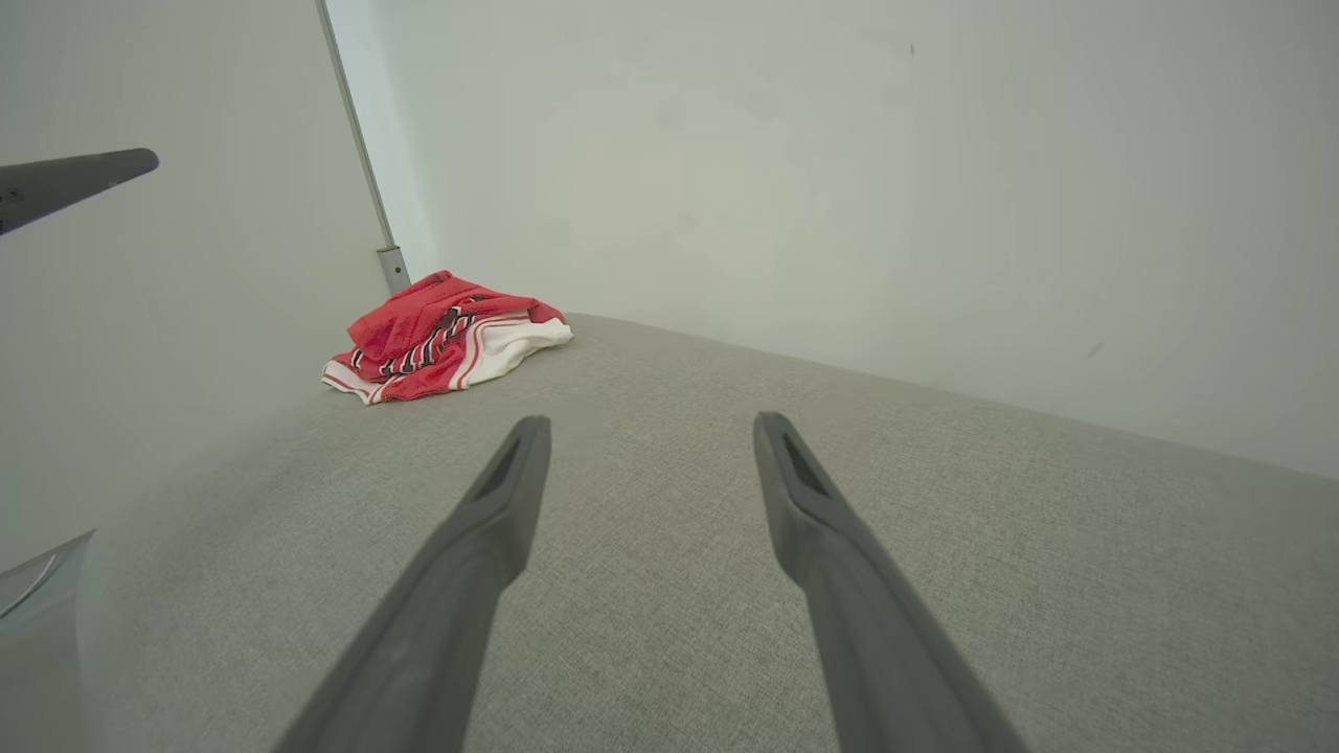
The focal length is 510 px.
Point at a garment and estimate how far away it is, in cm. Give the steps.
Location: (448, 336)
Opposite edges: (322, 376), (536, 300)
Apparent size = √((536 − 322)² + (376 − 300)²) = 227 px
Actual size ≈ 22.1 cm
Distance from the camera = focal length × actual size / apparent size = 510 × 22.1 / 227 = 49.7 cm
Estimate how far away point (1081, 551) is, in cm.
22.0
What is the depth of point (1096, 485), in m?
0.259
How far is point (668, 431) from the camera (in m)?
0.334
